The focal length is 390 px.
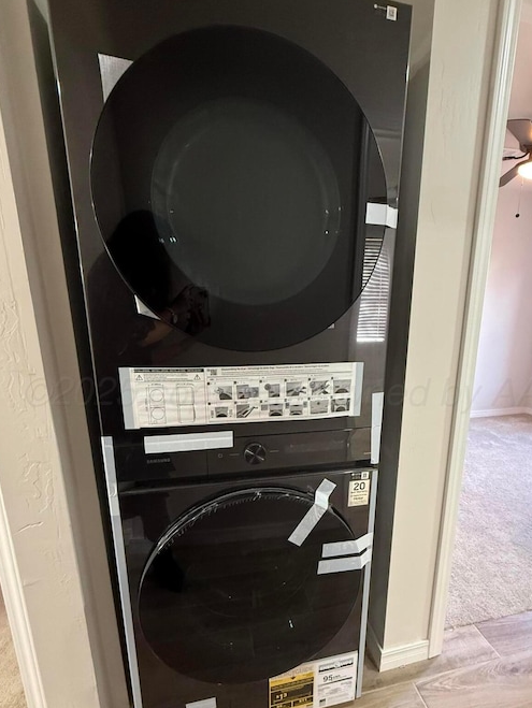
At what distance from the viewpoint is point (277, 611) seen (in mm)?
989

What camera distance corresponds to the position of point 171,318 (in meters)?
0.83

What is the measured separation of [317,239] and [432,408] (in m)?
0.61

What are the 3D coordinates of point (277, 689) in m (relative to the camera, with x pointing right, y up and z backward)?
(0.03, -0.99, -1.05)

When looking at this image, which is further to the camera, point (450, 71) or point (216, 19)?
point (450, 71)

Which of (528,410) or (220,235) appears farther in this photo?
(528,410)

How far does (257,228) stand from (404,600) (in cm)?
125

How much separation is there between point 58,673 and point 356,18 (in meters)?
1.64

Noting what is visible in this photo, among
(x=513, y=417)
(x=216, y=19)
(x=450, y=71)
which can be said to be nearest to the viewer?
(x=216, y=19)

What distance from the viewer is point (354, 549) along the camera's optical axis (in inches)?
39.1

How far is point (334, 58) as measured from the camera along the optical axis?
2.79ft

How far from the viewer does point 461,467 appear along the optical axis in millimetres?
1147

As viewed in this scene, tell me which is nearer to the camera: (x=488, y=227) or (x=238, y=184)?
(x=238, y=184)

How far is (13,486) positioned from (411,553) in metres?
1.13

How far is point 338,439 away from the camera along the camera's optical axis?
3.14 ft

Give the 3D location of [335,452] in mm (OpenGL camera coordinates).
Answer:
(179, -255, -962)

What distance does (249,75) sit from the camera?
0.79m

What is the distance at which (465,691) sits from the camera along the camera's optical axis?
116cm

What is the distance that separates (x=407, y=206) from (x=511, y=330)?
3910mm

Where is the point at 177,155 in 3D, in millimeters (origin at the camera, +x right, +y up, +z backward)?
(-158, 360, -783)

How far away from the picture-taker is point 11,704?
1.24 m

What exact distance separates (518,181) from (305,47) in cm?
395

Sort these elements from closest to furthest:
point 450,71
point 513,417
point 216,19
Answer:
point 216,19 → point 450,71 → point 513,417
